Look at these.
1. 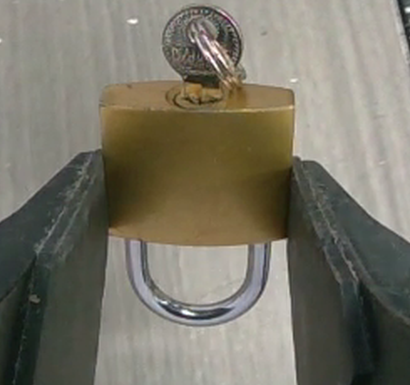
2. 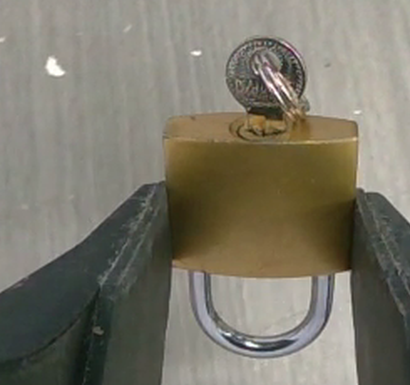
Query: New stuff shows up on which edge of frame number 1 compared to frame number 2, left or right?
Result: right
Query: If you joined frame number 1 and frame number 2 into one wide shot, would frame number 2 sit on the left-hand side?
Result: yes
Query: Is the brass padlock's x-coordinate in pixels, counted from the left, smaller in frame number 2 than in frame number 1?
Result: no
